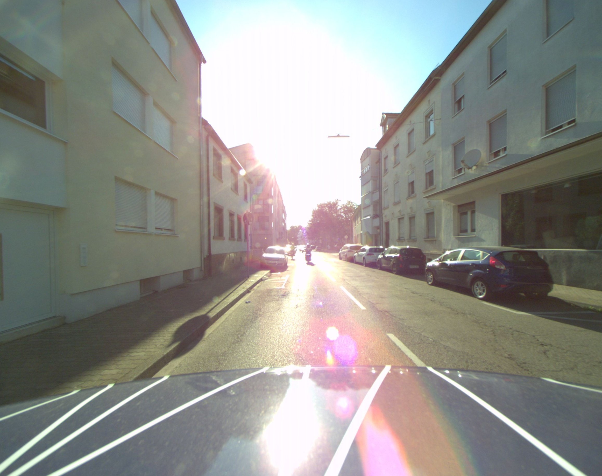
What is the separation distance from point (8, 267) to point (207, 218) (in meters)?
7.18

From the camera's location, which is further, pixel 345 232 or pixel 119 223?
pixel 345 232

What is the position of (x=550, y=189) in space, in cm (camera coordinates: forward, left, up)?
(767, -838, 160)

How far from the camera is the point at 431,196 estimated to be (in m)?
14.8

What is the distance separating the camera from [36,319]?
4.22m

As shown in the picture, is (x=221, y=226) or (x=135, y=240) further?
(x=221, y=226)

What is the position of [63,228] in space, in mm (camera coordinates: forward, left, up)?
(4570, 4416, 176)

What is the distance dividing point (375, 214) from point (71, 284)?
25091mm

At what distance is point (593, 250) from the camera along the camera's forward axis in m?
6.77

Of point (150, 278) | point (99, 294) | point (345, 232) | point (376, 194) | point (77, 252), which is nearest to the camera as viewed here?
point (77, 252)

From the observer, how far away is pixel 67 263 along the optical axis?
15.0 ft

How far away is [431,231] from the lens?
14.9 metres

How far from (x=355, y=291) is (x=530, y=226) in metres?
7.18

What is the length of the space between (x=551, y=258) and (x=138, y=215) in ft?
42.8

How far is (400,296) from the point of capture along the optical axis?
7.92m

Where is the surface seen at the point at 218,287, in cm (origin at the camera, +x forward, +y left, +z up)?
(915, 316, -190)

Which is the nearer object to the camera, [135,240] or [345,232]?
[135,240]

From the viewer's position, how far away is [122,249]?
19.5 feet

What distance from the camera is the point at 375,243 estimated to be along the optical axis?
2724cm

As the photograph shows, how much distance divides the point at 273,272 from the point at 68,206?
1071 cm

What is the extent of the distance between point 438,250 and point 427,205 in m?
3.12

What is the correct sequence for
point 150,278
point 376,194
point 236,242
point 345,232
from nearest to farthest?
1. point 150,278
2. point 236,242
3. point 376,194
4. point 345,232

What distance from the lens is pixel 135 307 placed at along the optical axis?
6269 mm
